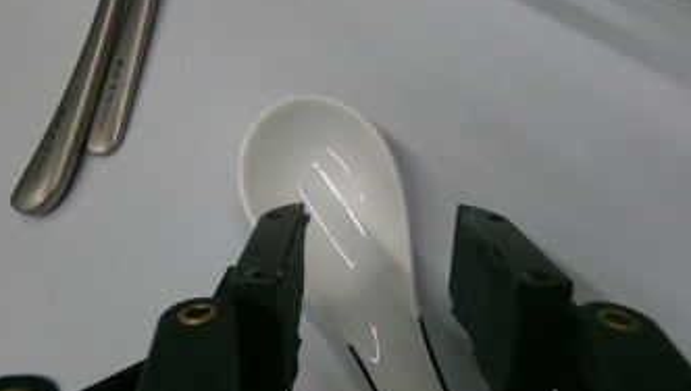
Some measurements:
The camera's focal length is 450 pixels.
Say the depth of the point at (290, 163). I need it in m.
0.132
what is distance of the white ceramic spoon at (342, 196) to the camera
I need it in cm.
13.5
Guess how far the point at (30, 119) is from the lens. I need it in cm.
17.1
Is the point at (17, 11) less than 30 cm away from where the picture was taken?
Yes
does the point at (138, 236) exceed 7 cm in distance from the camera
Yes
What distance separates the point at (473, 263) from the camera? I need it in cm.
8.6
